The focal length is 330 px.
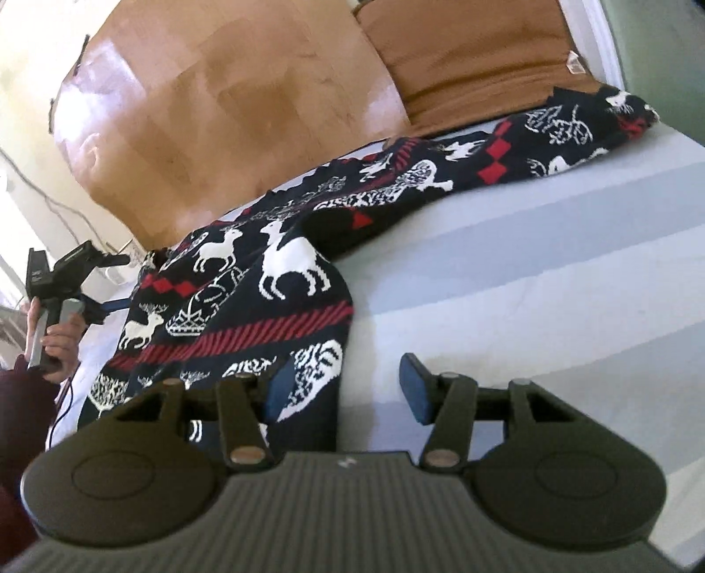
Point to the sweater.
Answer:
(247, 287)

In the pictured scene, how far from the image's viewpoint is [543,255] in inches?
5.60

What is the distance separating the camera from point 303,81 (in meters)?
0.429

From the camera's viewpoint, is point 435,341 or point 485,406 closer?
point 485,406

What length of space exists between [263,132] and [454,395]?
537mm

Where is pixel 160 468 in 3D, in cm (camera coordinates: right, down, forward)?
(-3.5, 3.4, 4.7)

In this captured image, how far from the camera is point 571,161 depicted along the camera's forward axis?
0.591ft

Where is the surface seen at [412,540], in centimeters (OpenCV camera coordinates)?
(0.9, 3.7, 3.7)

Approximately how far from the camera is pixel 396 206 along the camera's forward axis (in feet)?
0.782

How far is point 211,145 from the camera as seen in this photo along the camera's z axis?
529 mm

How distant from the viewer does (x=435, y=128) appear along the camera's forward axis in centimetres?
34.2

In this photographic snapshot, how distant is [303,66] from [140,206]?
501 mm

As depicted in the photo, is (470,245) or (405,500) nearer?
(405,500)

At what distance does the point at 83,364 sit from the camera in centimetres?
40.9

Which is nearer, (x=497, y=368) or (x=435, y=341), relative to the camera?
(x=497, y=368)

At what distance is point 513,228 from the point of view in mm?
166

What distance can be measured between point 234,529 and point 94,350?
559mm

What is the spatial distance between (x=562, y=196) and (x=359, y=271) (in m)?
0.139
